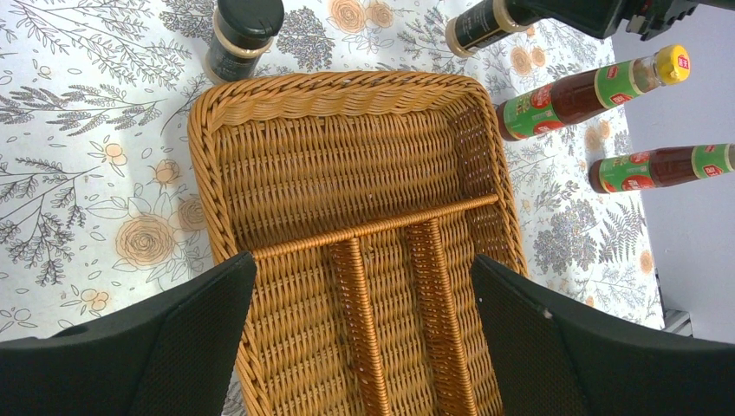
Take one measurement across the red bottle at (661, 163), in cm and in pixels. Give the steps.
Real size: about 5.0 cm
Endpoints: (660, 148), (664, 186)
Size in the image = sqrt((664 - 660)^2 + (186 - 148)^2) = 38 px
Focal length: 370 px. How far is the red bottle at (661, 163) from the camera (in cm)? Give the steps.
Distance = focal length * real size / size in the image = 370 * 5.0 / 38 = 48.7 cm
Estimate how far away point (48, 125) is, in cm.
26.1
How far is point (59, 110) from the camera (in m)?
0.264
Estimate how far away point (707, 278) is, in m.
0.651
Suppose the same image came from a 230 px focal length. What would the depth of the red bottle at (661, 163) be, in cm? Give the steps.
Distance = focal length * real size / size in the image = 230 * 5.0 / 38 = 30.3 cm
